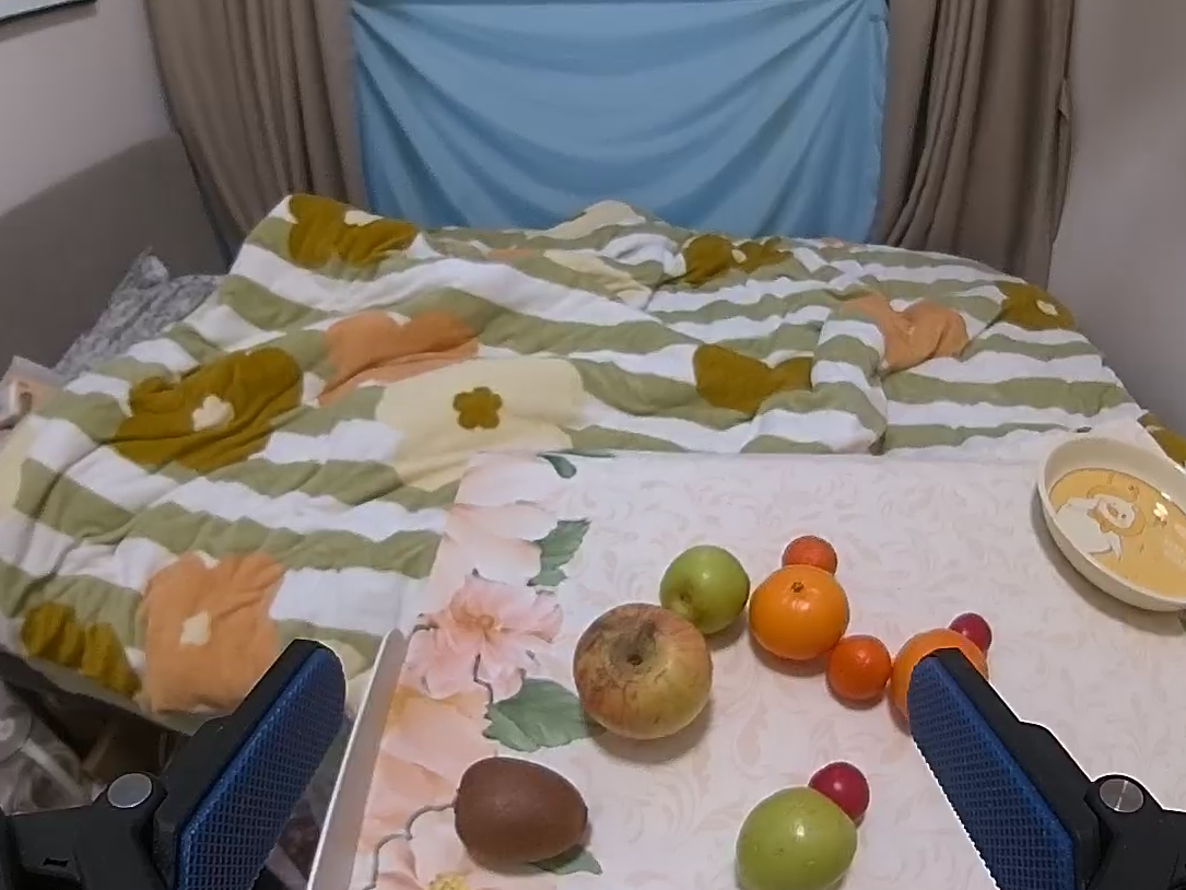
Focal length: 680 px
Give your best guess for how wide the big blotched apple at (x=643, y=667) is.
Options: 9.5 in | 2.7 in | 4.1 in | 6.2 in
2.7 in
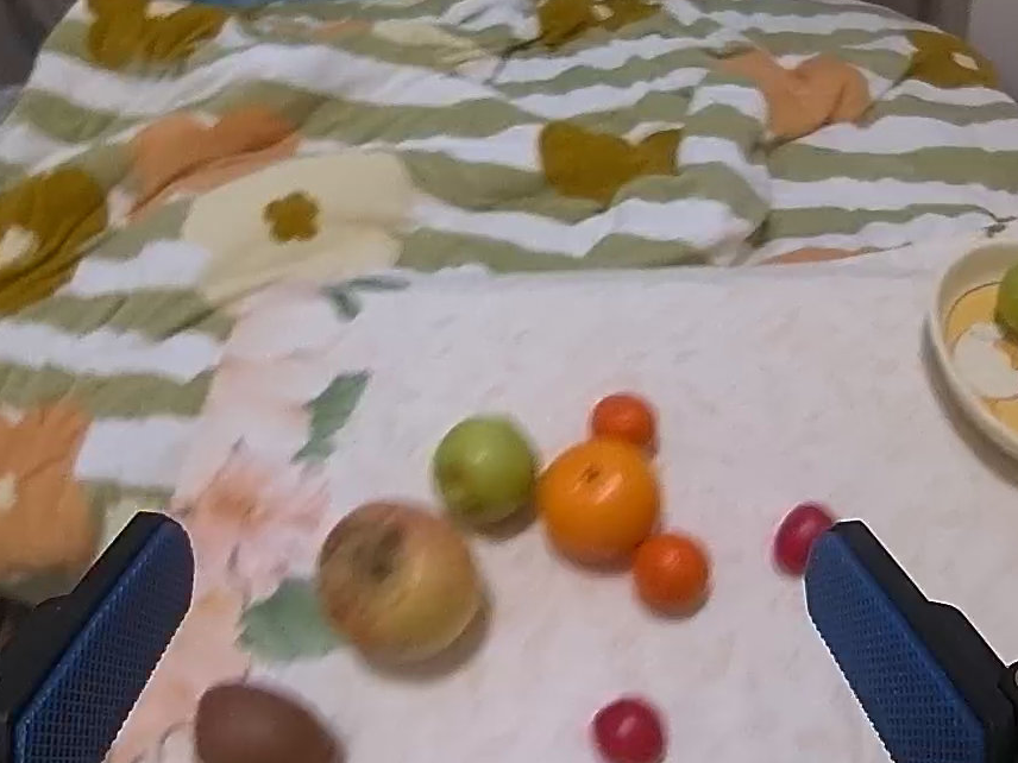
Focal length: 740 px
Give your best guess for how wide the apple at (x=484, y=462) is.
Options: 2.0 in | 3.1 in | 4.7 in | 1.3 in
2.0 in
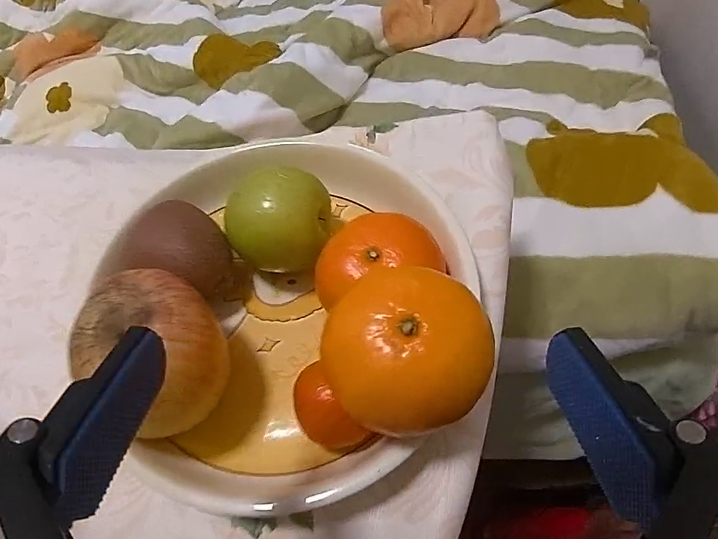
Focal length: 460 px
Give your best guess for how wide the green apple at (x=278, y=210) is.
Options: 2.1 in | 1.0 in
2.1 in
